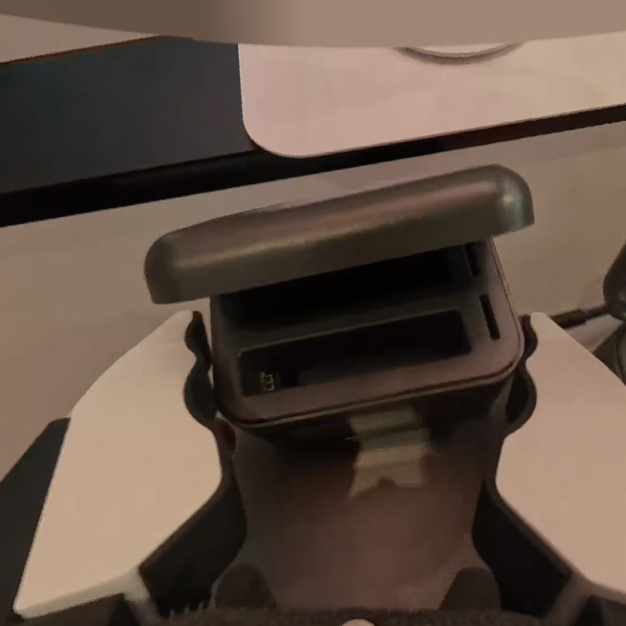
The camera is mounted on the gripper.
Query: Distance, the surface at column 220, row 199 to the dark grey charger at column 368, row 352, in inches? Answer in JSON.
Result: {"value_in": 4.8}
Query: Could you estimate how much farther the surface at column 431, row 144 is from the camera than the dark grey charger at column 368, row 352, in inches? Answer in JSON.
Result: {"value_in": 3.6}
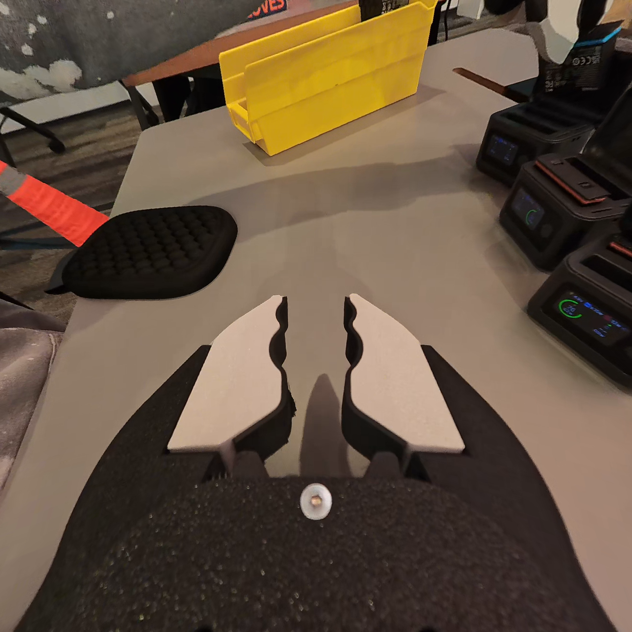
Query: Distance, the surface at column 179, row 193 to the held battery at column 578, row 65, in inches? Answer in JSON.
Result: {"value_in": 17.0}
Query: Could you estimate how much farther the red-edged battery at column 574, row 184 is from the camera than the surface at column 182, row 595, in inches? Answer in JSON.
Result: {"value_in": 5.4}
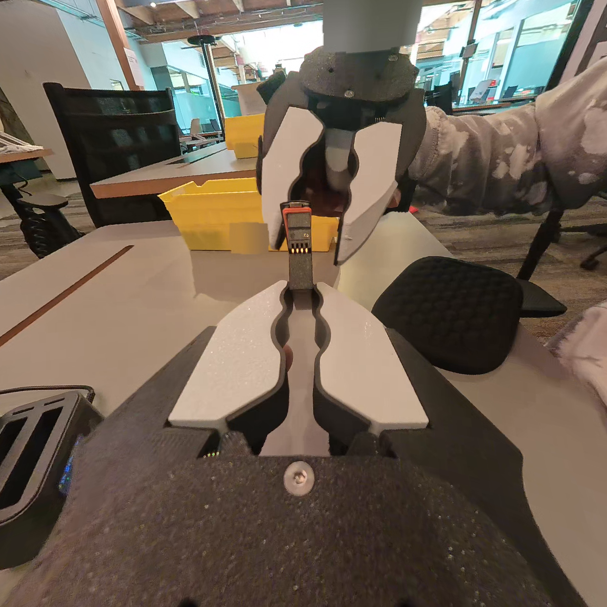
Query: Distance, the charger at column 29, row 443 to the grey table at column 115, row 312, in inches? Answer in JSON.
Result: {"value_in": 8.6}
